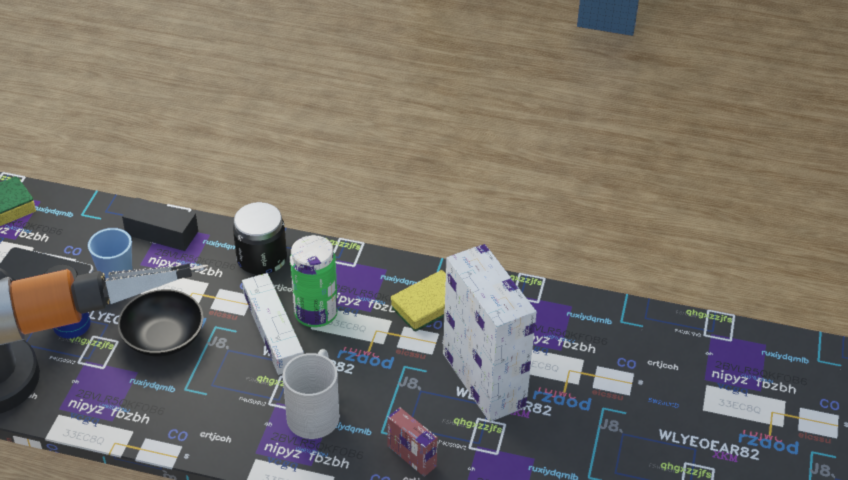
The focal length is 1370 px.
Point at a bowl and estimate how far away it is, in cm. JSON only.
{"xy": [160, 322], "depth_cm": 223.4}
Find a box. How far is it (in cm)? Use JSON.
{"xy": [271, 321], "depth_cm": 219.4}
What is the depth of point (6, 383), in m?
2.10
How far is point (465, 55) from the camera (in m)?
4.00
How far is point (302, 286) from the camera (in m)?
2.17
